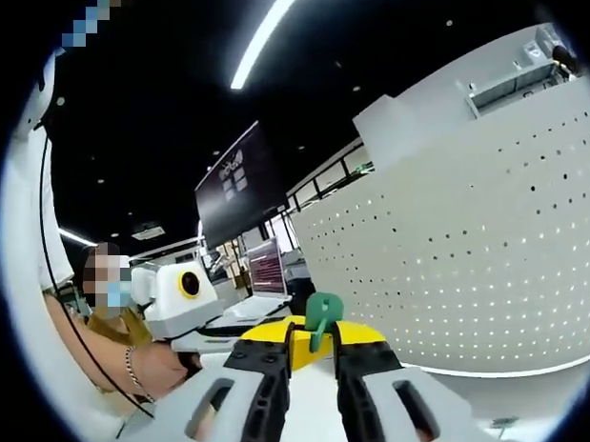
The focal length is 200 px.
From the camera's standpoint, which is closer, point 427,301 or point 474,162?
point 474,162

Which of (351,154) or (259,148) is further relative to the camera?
(351,154)

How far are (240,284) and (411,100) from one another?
4.858 m

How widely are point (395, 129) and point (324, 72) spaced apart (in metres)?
1.212

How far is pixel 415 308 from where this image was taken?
254 millimetres

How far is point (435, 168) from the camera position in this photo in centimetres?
19.4

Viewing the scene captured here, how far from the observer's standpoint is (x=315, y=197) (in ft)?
15.678

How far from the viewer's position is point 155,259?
482.8 cm

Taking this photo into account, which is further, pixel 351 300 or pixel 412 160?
pixel 351 300

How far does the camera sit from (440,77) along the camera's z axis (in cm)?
158.3

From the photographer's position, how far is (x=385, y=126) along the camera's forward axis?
7.921 ft

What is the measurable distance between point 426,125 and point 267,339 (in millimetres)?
2875

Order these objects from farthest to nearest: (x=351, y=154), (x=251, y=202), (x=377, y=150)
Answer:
(x=351, y=154)
(x=377, y=150)
(x=251, y=202)

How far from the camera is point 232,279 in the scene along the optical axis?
447.1 cm

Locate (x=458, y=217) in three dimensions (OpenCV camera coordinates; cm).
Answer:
(19.3, -0.6, 18.1)

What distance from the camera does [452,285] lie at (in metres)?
0.198

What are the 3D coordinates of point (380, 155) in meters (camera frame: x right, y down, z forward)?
(1.195, -0.935, 2.564)

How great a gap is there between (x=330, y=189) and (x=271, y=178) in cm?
385.7

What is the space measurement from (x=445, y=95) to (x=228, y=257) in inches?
205.59

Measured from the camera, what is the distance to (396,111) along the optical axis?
2.252 metres

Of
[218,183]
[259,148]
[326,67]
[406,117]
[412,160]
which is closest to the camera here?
[412,160]

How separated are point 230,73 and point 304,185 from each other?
3.514 m

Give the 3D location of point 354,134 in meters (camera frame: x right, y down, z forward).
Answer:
(1.067, -1.608, 3.380)
